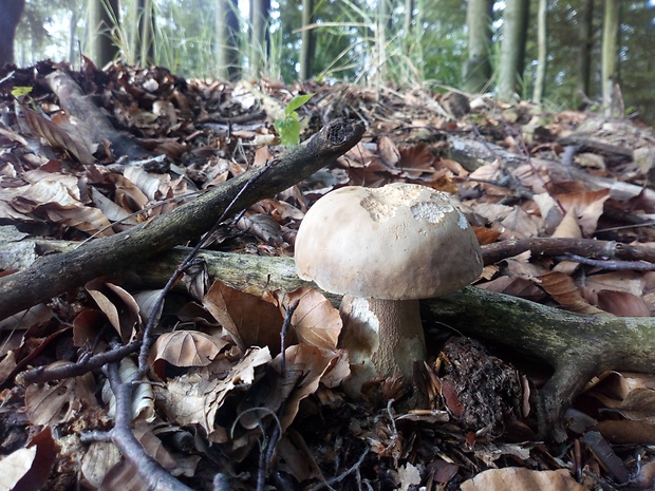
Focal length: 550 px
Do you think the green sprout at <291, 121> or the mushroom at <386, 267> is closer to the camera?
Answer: the mushroom
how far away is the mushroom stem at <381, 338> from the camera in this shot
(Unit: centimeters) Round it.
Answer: around 33 centimeters
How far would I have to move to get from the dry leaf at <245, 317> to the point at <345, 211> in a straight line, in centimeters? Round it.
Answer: around 8 centimeters
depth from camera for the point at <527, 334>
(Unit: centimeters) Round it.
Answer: around 33 centimeters
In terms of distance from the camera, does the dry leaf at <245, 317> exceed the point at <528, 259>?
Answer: no
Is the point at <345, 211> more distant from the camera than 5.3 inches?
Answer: yes
